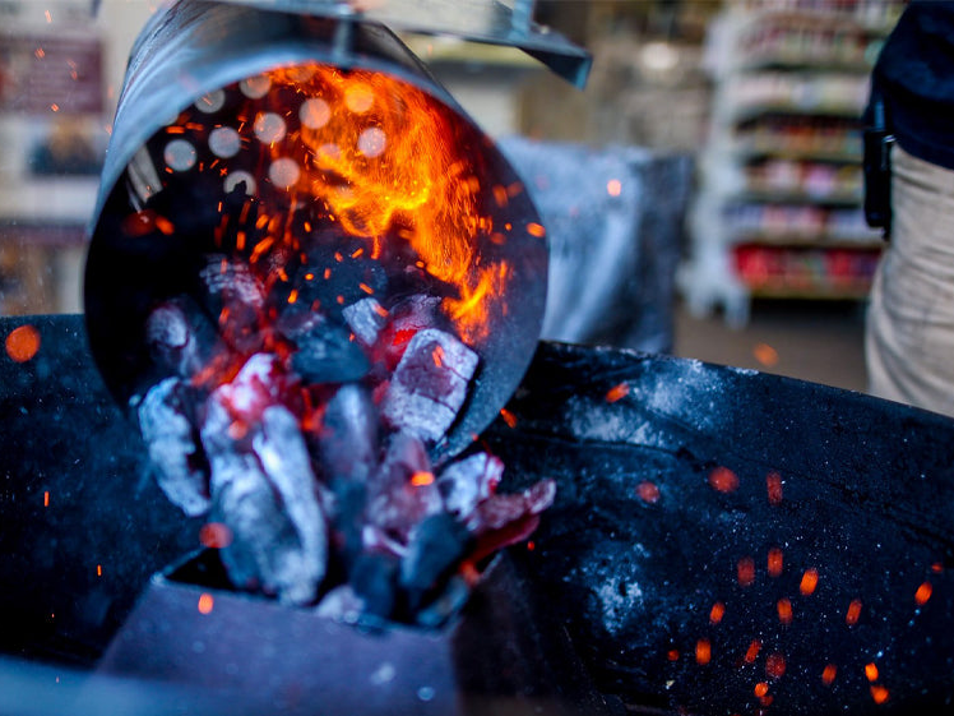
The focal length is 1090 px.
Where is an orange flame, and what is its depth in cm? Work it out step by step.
Location: (399, 179)
Edges: (314, 65), (499, 309)
Span in the image = sqrt((499 - 314)**2 + (309 - 65)**2) = 306 px
Real span ~ 13.8 cm
Distance = focal length * real span / span in the image = 1090 * 13.8 / 306 = 49.2 cm
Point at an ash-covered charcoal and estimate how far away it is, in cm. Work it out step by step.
Location: (295, 500)
Edges: (277, 406), (310, 601)
Span in the image = sqrt((310 - 277)**2 + (601 - 406)**2) = 198 px
Real span ~ 7.0 cm
Distance = focal length * real span / span in the image = 1090 * 7.0 / 198 = 38.5 cm
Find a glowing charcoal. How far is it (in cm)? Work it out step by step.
Location: (246, 509)
Edges: (211, 402), (273, 592)
Span in the image = sqrt((273 - 211)**2 + (592 - 402)**2) = 200 px
Real span ~ 7.0 cm
Distance = focal length * real span / span in the image = 1090 * 7.0 / 200 = 38.1 cm
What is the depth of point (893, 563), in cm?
44.6
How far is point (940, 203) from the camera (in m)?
0.597
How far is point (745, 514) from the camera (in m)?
0.484
